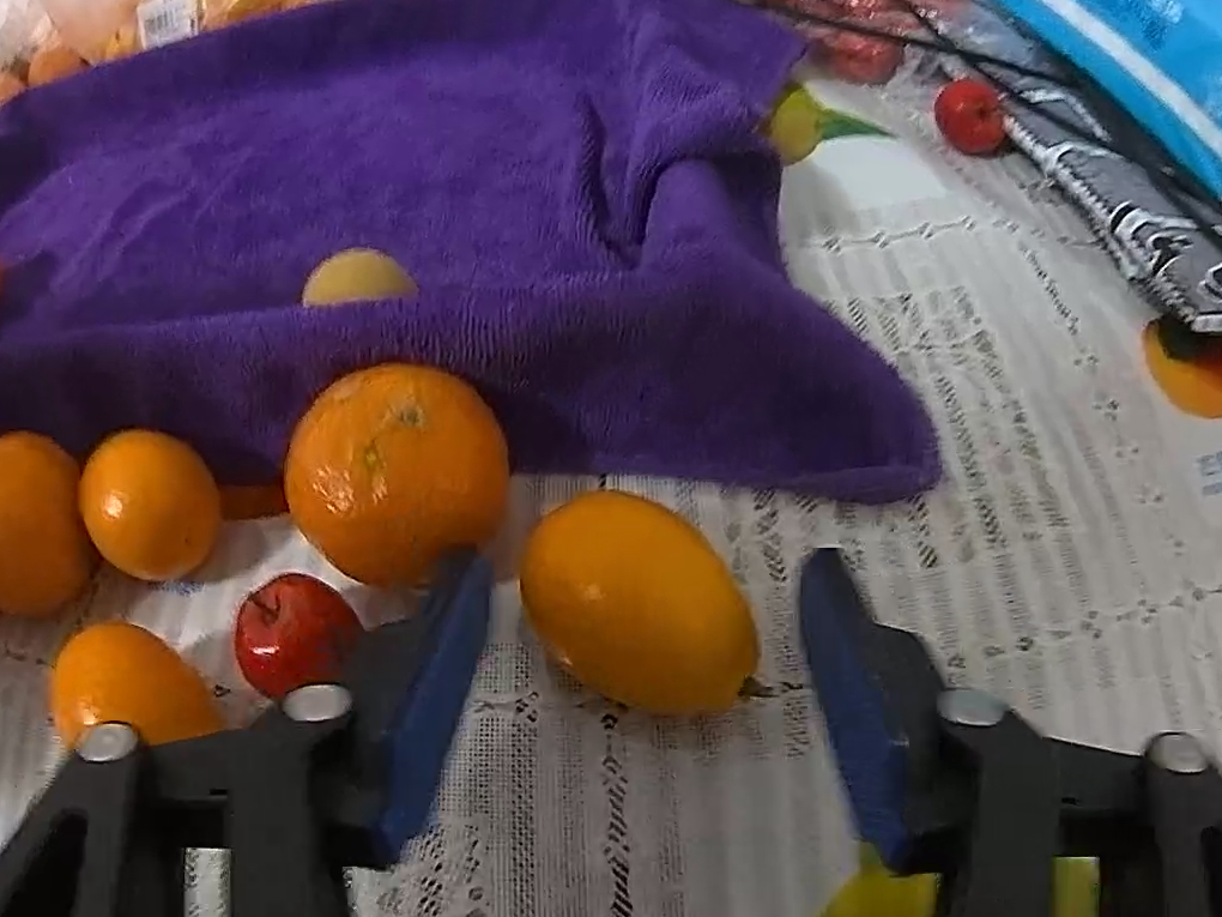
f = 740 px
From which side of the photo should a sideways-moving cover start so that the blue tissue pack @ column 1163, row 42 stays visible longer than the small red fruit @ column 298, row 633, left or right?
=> Left
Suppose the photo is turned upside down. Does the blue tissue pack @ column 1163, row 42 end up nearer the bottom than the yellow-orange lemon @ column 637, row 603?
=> Yes
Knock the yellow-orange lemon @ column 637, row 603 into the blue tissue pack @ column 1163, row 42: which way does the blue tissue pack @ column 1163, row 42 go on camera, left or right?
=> Right
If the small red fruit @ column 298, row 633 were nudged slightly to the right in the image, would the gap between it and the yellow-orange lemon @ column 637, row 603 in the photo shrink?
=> Yes
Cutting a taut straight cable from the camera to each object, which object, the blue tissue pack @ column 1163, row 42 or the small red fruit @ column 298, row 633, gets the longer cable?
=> The blue tissue pack
